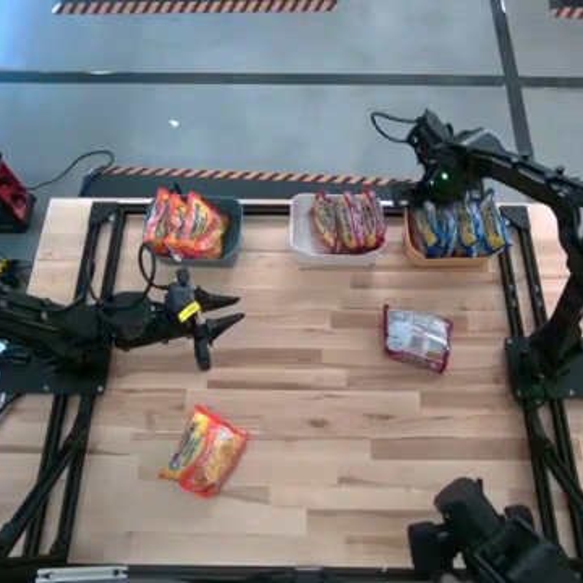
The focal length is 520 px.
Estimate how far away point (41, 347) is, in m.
0.879
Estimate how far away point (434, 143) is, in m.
0.896
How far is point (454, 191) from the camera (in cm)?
94.9
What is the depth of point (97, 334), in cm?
83.4
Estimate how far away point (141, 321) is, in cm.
78.4
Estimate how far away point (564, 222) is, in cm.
72.3
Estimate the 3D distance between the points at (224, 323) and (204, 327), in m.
0.036
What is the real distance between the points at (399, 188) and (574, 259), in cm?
36.4
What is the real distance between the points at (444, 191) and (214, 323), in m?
0.479
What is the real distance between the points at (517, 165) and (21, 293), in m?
0.764
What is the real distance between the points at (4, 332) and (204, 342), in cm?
31.6
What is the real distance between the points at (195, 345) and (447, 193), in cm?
53.0
